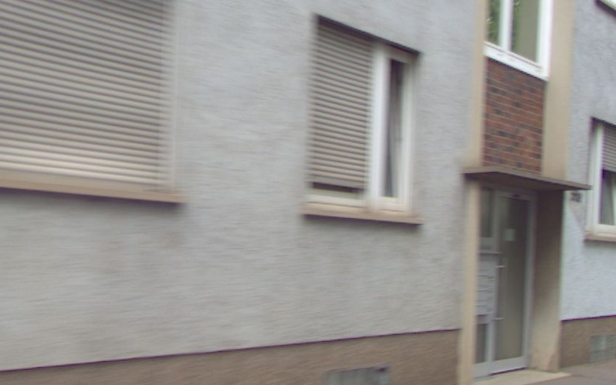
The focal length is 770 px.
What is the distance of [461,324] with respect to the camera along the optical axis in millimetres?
8514

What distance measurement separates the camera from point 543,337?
34.3 ft

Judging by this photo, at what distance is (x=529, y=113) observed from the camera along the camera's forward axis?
1019 centimetres

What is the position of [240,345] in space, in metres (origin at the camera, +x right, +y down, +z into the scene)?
(-0.51, 1.11, 5.80)

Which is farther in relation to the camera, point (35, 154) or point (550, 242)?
point (550, 242)

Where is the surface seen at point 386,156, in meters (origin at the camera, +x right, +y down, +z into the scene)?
(0.69, -0.32, 7.56)

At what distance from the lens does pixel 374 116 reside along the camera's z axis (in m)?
7.42

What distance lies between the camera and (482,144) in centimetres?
871

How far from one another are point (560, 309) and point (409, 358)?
3415 millimetres

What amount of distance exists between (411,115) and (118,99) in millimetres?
3697

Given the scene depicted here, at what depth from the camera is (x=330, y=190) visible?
692 centimetres

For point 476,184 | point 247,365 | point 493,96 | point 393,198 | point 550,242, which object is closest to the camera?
point 247,365

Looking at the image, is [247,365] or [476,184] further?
[476,184]

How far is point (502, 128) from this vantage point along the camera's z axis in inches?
380

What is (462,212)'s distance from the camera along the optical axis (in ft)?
28.0

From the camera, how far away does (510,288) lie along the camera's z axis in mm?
9716

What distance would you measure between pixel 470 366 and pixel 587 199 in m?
3.67

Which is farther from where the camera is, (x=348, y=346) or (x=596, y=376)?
(x=596, y=376)

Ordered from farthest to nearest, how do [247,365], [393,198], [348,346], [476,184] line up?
[476,184]
[393,198]
[348,346]
[247,365]

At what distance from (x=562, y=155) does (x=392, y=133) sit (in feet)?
11.3

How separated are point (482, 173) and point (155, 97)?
442 cm

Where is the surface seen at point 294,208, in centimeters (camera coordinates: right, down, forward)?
(-12, 13, 632)

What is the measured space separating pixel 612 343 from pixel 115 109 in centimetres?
930
